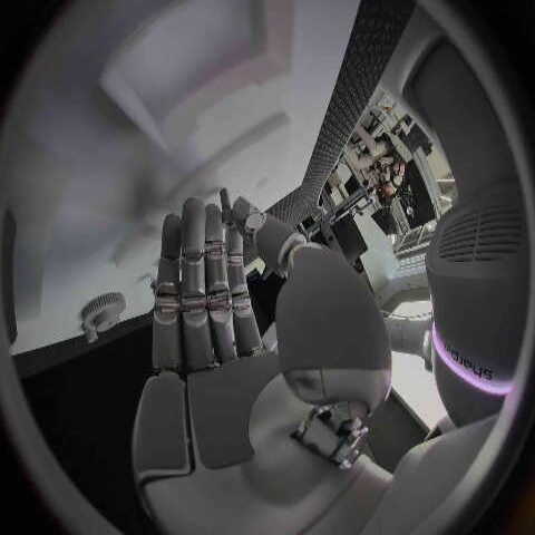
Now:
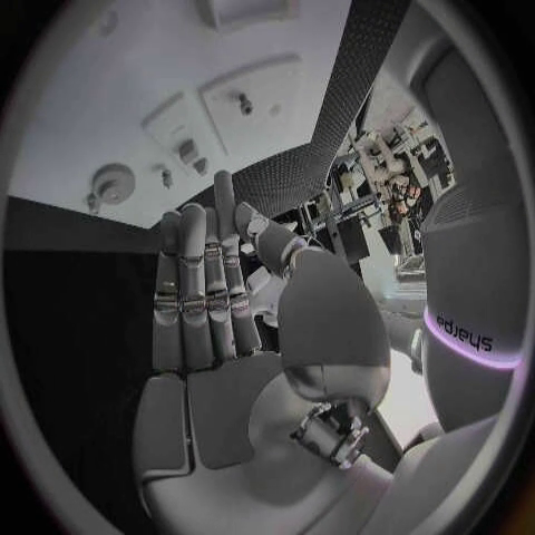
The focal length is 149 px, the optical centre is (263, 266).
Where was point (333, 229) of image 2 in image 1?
[328, 232]
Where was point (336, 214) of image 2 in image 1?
[329, 217]
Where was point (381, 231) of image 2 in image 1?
[374, 215]
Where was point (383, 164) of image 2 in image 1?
[366, 150]
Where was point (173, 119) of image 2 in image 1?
[146, 240]
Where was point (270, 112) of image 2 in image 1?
[257, 183]
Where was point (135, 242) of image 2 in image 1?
[137, 322]
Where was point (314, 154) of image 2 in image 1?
[306, 189]
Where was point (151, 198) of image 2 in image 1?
[145, 295]
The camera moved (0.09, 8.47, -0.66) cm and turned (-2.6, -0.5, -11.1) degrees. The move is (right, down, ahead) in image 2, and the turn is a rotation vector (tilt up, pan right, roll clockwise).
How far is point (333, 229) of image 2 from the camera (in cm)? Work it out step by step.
Same point in image 1: (328, 232)
Lens distortion: too large to triangulate
Depth by eye ≈ 112.5 cm
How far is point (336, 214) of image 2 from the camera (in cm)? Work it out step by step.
Same point in image 1: (329, 217)
Lens distortion: too large to triangulate
Depth by eye ≈ 108.9 cm
